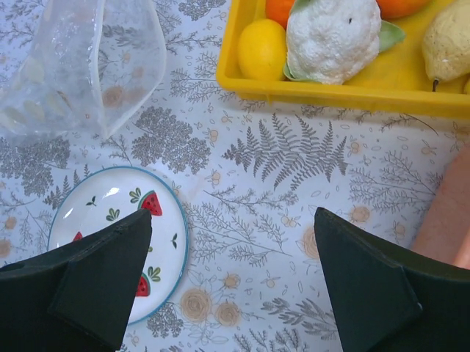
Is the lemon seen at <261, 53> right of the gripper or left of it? right
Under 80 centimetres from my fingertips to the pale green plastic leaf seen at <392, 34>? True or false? true
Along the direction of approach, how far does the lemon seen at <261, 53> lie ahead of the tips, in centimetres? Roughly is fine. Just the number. 25
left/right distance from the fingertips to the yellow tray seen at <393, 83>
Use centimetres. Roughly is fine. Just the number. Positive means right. 20
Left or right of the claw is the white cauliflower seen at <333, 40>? right
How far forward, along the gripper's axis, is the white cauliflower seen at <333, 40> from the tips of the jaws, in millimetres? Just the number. 213
